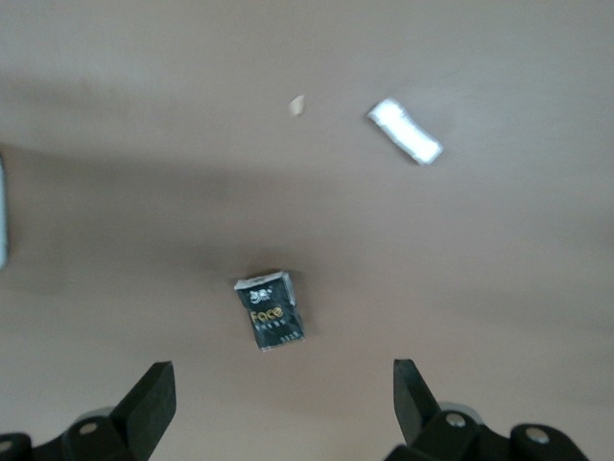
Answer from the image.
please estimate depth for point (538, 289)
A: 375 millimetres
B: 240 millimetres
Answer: A
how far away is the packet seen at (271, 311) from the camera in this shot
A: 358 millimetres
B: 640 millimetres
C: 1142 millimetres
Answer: A
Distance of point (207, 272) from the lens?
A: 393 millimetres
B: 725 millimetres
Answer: A
